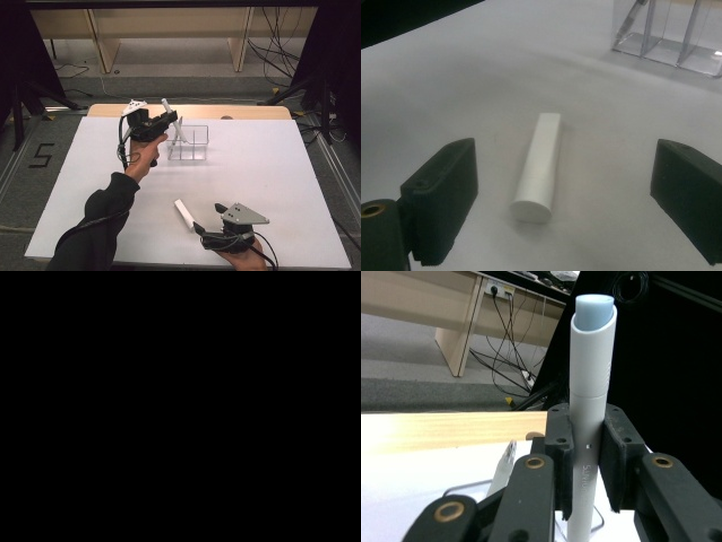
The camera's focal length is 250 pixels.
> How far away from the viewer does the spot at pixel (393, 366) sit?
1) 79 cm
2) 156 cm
2) 156 cm
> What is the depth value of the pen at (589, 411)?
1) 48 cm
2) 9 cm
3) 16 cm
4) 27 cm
2) 9 cm
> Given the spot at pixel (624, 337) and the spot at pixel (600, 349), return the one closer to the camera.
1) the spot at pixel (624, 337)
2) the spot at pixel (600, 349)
2) the spot at pixel (600, 349)
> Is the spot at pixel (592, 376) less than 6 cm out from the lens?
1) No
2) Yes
1) No
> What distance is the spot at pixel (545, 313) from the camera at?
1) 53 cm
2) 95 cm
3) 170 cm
3) 170 cm
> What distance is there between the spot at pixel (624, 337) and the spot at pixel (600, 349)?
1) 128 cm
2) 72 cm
1) 128 cm
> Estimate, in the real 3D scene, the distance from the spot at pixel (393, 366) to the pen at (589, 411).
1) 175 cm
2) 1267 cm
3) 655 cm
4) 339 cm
1) 175 cm
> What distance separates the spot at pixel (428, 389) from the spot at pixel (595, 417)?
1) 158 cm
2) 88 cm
1) 158 cm
